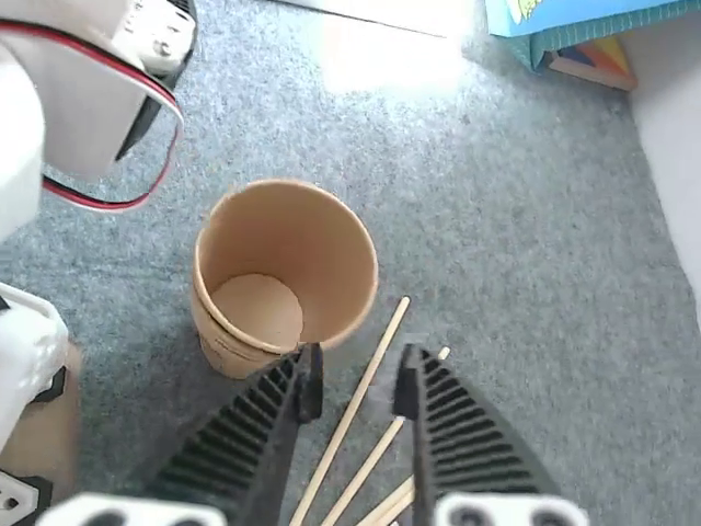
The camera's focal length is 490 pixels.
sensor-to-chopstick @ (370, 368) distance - 31.7 cm.
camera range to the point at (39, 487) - 23.0 cm.
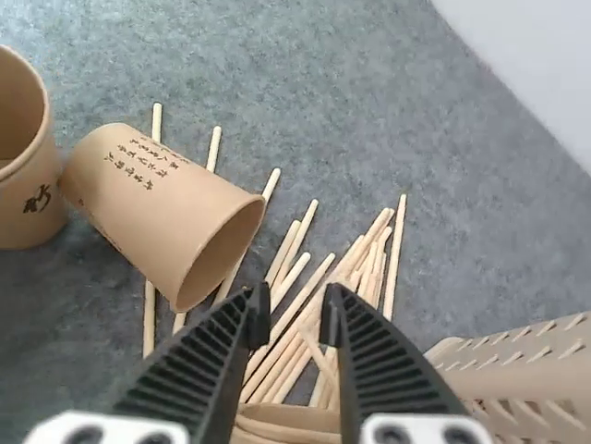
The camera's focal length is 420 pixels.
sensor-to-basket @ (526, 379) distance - 16.4 cm.
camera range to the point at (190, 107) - 29.8 cm.
